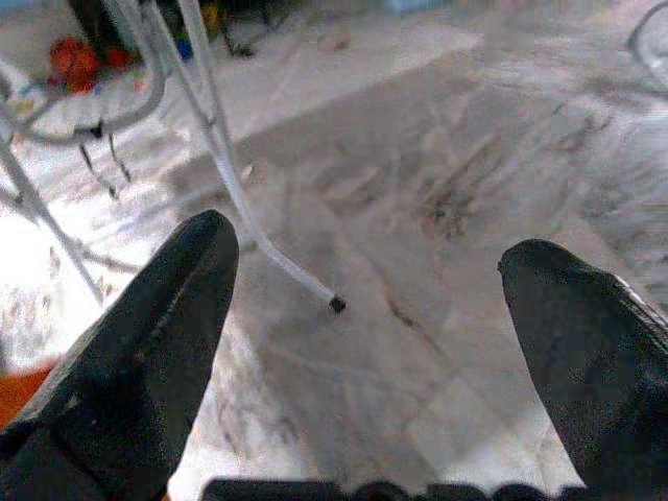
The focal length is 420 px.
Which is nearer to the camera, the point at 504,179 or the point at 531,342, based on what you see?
the point at 531,342

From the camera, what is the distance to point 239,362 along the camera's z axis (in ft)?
2.949

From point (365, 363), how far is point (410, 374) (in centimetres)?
9.2

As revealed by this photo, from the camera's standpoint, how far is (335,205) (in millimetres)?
1164

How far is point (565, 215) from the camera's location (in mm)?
1034

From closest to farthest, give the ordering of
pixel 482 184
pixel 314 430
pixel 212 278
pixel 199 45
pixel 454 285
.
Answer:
1. pixel 212 278
2. pixel 199 45
3. pixel 314 430
4. pixel 454 285
5. pixel 482 184

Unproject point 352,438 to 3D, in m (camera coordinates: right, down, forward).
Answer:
(0.033, 0.357, 0.785)

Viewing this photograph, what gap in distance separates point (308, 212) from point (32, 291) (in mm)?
760

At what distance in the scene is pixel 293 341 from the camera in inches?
35.95

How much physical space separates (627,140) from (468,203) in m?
0.519

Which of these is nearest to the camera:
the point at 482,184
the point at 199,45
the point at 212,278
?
the point at 212,278

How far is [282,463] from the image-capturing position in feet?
2.525

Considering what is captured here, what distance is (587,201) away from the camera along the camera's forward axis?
3.455 ft

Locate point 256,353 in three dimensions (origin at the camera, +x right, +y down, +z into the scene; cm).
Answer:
(-16.8, 22.9, 90.7)

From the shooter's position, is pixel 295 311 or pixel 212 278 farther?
pixel 295 311

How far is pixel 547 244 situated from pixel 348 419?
0.785m

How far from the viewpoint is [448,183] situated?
3.824ft

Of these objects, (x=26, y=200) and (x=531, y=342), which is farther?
(x=26, y=200)

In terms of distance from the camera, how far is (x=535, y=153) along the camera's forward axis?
1.200m

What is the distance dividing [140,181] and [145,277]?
4.748 ft

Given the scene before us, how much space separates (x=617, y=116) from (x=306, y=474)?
130.5cm

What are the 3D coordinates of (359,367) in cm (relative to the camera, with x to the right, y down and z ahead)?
(5.1, 24.7, 86.2)

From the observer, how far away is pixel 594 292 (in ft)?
0.237
